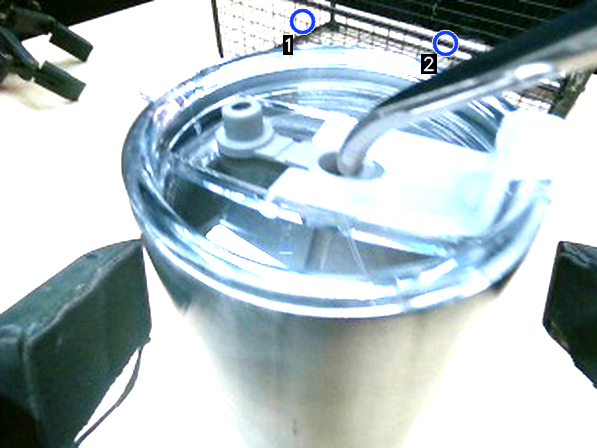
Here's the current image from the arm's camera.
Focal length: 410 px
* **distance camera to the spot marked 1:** 54.3 cm
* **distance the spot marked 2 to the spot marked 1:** 18.9 cm
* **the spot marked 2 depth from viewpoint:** 48.2 cm
